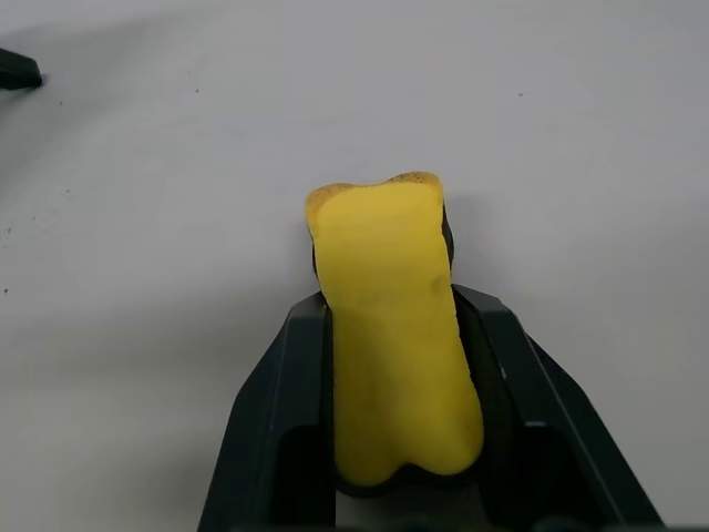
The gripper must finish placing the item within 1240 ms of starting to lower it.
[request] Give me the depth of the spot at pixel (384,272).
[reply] ~3.5 inches
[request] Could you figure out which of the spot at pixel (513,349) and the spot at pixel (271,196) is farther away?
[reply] the spot at pixel (271,196)
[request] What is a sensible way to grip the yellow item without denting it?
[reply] Hold its sides with gentle, even pressure.
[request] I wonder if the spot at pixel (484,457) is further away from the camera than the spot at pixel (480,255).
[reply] no
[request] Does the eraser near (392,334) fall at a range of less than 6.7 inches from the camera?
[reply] yes
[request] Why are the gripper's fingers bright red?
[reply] They aren't red; they're black.
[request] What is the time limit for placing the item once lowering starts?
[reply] 1240 ms
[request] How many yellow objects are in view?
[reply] There is one yellow object.
